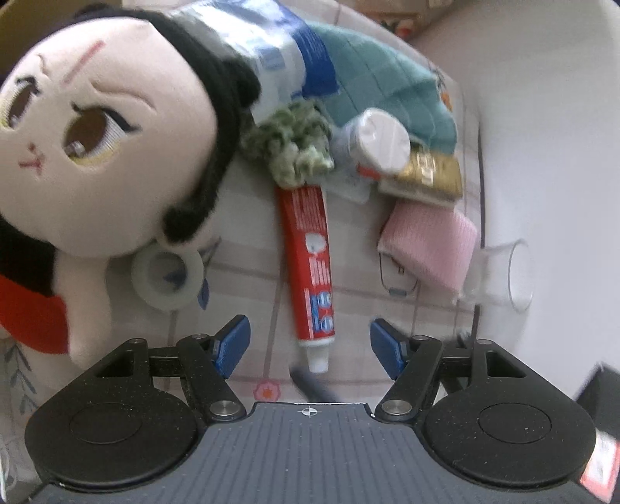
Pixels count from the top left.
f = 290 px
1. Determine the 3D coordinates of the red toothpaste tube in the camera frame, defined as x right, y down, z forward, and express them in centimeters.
(-0.6, -3.4, 20.1)
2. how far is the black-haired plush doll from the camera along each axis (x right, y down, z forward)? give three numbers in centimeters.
(-6.8, -4.9, 7.8)
